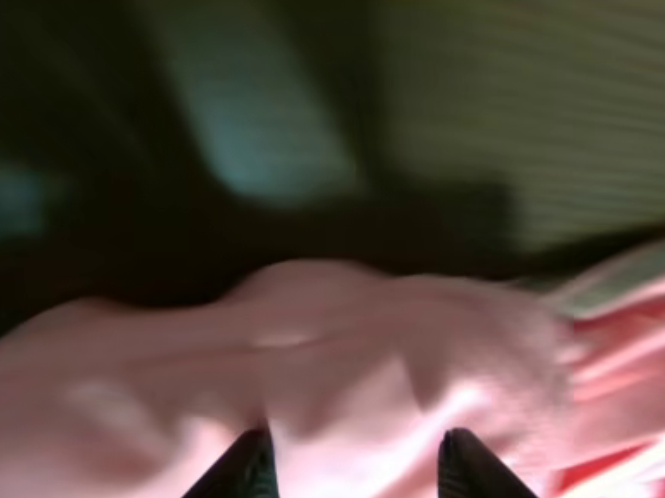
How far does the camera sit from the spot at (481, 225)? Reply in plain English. Maybe 5.1in.
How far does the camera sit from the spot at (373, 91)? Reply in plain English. Maybe 4.1in.
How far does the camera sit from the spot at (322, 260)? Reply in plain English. Maybe 4.7in.
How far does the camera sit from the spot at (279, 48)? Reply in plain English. Maybe 3.8in.
